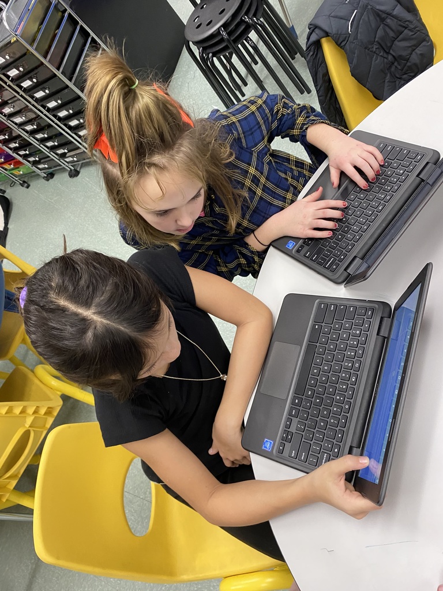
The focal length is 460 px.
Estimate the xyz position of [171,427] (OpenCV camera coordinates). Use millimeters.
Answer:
(-99, 260, 910)

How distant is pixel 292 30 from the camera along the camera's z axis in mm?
2102

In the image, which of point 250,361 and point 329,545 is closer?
point 329,545

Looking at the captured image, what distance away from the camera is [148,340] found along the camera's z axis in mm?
719

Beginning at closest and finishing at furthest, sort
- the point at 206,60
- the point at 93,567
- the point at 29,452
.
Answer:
1. the point at 93,567
2. the point at 29,452
3. the point at 206,60

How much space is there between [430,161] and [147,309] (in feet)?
1.90

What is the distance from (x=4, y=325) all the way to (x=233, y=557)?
124cm

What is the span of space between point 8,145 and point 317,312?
229 cm

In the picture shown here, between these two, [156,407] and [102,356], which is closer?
[102,356]

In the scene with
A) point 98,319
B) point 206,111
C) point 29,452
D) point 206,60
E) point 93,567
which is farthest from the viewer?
point 206,111

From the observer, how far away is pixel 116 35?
2145 mm

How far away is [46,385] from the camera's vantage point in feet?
5.65

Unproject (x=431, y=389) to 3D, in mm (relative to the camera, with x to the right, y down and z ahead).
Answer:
(315, 140, 695)

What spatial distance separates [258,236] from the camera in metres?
1.02

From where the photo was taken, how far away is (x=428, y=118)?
0.93 metres

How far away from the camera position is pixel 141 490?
163cm

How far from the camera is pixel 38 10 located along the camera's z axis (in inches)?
73.5

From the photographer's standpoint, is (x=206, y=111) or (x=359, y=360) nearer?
(x=359, y=360)

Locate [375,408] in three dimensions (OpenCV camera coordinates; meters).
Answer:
(0.23, 0.17, 0.71)

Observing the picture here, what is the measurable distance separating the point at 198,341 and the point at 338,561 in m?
0.47

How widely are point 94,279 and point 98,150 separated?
13.7 inches

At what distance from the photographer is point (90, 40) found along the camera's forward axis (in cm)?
207

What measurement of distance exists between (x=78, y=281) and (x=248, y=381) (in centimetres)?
35
